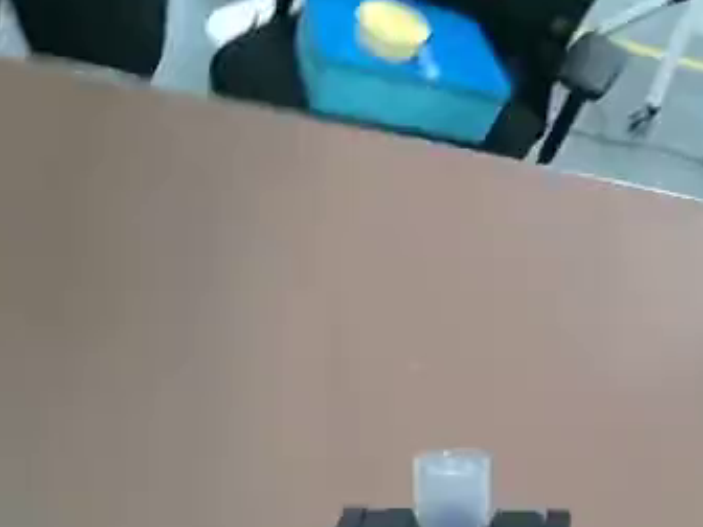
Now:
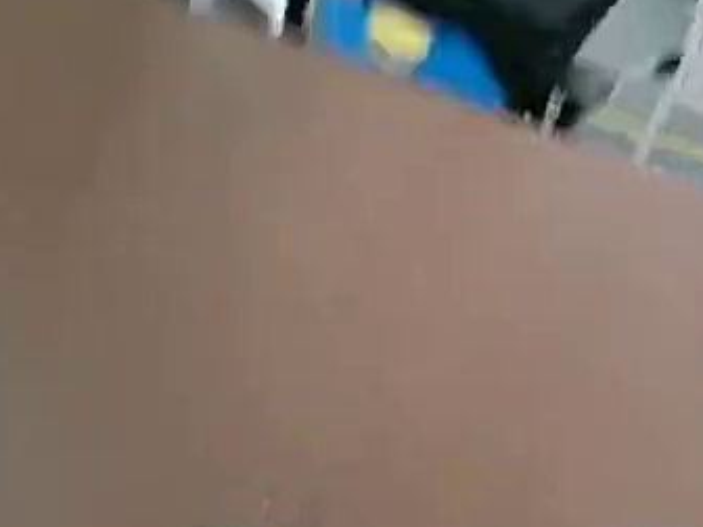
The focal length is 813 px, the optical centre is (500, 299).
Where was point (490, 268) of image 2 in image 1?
[499, 376]
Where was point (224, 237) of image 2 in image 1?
[214, 408]
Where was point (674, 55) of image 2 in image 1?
out of view
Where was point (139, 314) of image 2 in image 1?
out of view
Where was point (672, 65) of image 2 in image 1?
out of view
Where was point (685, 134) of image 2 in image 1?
out of view
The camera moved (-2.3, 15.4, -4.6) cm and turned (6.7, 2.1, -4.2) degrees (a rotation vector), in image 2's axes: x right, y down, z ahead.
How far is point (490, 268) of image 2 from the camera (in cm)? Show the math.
Same point in image 1: (499, 376)
Lens distortion: small
With the camera's turn undone = (499, 376) rotated by (-6.7, -2.1, 4.2) degrees = (460, 472)
Shift in y = 472 - 268 = 204 px
Pixels from centre = 472 - 299 = 173 px
Depth = (focal length · move down - pixels from centre · move ahead) / shift = (813 · 15.4 - 173 · (-4.6)) / 204 = (12520.2 - (-795.8)) / 204 = 13316 / 204 = 65.3 cm
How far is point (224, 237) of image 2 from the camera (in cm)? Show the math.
Same point in image 1: (214, 408)
Lens distortion: small
With the camera's turn undone = (214, 408) rotated by (-6.7, -2.1, 4.2) degrees = (162, 486)
Shift in y = 486 - 237 = 249 px
Pixels from centre = 486 - 299 = 187 px
Depth = (focal length · move down - pixels from centre · move ahead) / shift = (813 · 15.4 - 187 · (-4.6)) / 249 = (12520.2 - (-860.2)) / 249 = 13380.4 / 249 = 53.7 cm
